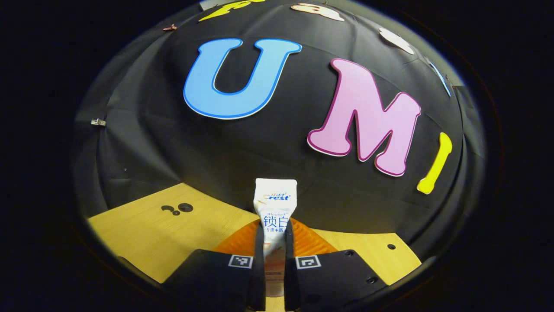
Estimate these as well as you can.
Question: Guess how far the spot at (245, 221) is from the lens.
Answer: Around 41.7 cm

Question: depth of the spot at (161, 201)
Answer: Around 32.9 cm

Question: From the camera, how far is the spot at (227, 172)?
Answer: Around 41.0 cm

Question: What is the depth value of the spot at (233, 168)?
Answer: Around 39.9 cm

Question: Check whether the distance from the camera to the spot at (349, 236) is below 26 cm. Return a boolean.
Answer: False

